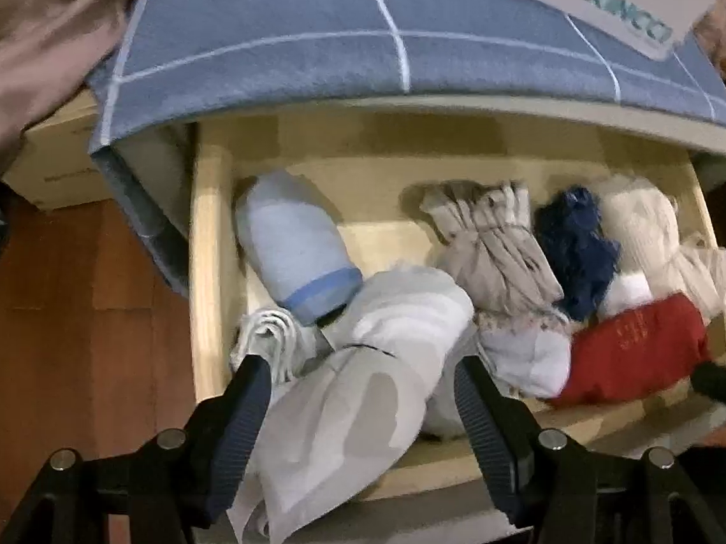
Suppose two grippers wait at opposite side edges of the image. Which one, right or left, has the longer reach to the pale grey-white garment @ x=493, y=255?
left
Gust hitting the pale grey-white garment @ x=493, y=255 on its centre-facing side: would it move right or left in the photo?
right
